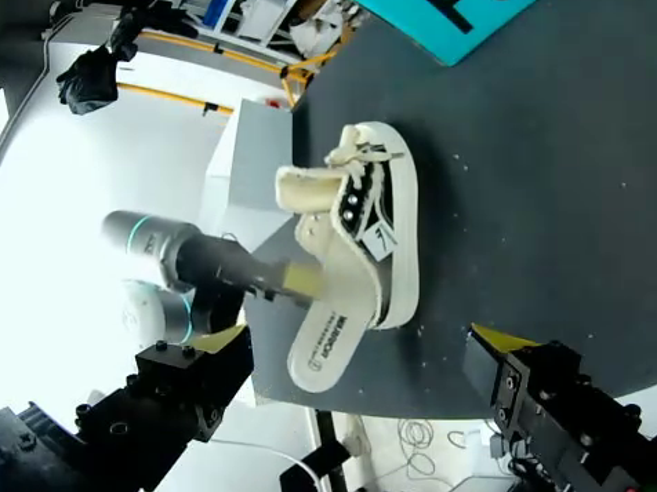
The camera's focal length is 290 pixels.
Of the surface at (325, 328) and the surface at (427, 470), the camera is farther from the surface at (427, 470).
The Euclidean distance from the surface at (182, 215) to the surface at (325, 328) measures 162.2 cm.
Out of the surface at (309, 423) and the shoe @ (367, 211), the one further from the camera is the surface at (309, 423).
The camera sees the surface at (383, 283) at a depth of 29.1 cm.
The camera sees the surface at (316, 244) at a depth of 33.7 cm.
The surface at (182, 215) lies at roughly 162.3 cm from the camera.
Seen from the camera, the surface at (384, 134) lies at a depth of 33.2 cm.
